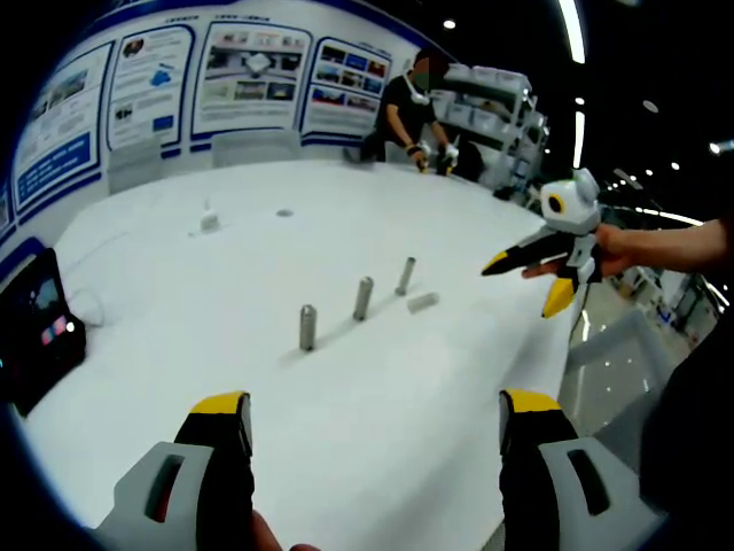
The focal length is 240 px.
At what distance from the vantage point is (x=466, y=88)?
1.916 m

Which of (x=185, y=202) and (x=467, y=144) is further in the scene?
(x=467, y=144)

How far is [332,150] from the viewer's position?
226.0 cm

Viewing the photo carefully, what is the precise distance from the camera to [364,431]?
0.594 feet

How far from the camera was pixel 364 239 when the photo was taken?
18.19 inches

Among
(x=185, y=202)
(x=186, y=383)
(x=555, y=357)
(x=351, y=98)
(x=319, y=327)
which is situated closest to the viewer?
(x=186, y=383)

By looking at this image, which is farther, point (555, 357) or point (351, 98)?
point (351, 98)

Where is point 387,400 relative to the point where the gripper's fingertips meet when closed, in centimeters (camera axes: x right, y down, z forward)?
(1.1, 5.3, 9.5)

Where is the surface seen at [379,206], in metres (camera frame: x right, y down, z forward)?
(0.021, -0.206, 0.641)

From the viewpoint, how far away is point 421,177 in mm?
1220

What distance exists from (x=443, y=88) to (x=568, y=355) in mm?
3194

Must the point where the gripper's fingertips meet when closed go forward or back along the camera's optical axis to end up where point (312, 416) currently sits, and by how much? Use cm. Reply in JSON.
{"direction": "forward", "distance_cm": 6.7}

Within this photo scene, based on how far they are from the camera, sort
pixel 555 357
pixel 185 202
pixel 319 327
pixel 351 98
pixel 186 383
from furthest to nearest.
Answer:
1. pixel 351 98
2. pixel 185 202
3. pixel 555 357
4. pixel 319 327
5. pixel 186 383

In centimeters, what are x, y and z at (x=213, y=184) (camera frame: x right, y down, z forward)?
(-48.5, -30.0, 59.3)

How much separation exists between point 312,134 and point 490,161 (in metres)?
1.795

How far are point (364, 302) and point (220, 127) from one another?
204.6 cm

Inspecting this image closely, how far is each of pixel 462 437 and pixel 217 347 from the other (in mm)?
260

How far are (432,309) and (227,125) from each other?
2.084 m

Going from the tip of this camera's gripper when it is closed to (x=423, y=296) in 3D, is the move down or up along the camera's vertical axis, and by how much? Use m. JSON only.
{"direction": "up", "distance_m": 0.037}

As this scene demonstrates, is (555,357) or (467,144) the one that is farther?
(467,144)

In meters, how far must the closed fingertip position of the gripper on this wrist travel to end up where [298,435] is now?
0.105

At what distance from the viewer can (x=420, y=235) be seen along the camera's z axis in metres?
0.533

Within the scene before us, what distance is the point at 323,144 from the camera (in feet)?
7.033

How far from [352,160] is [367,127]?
176.6 cm

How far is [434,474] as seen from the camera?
0.153 m

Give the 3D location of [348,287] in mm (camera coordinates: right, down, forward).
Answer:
(-32, 8, 335)

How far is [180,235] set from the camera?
1.140 ft
